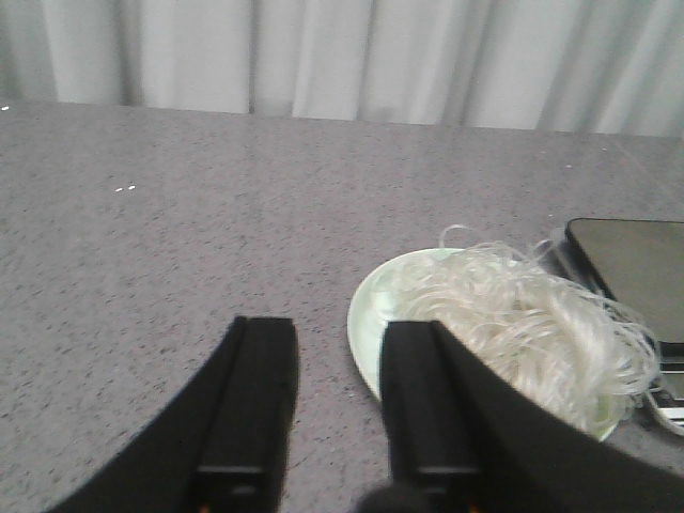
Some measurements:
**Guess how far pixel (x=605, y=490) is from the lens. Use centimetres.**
6.2 centimetres

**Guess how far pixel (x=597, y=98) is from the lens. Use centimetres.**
69.6 centimetres

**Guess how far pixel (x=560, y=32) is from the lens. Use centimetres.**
62.2 centimetres

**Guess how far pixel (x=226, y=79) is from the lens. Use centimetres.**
62.2 centimetres

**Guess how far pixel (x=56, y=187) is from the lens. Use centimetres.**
47.8 centimetres

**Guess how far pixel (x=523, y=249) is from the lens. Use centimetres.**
47.1 centimetres

